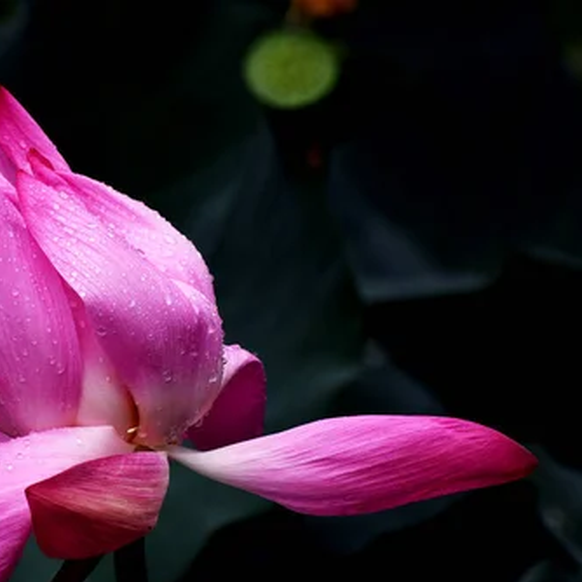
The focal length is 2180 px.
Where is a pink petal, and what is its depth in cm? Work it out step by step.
Location: (365, 462)
Endpoints: (176, 459), (532, 455)
Size in pixels = sqrt((532 - 176)**2 + (459 - 455)**2) = 356 px
Real size ~ 9.3 cm
Distance = focal length * real size / size in pixels = 2180 * 9.3 / 356 = 56.9 cm
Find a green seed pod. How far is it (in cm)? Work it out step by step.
Location: (291, 68)
Endpoints: (246, 70), (338, 67)
Size in pixels = sqrt((338 - 246)**2 + (70 - 67)**2) = 92 px
Real size ~ 5.6 cm
Distance = focal length * real size / size in pixels = 2180 * 5.6 / 92 = 132.7 cm
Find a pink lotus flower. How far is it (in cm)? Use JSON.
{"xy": [65, 385], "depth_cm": 58.8}
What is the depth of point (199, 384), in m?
0.604
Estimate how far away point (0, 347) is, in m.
0.582
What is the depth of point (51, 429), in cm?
59.4
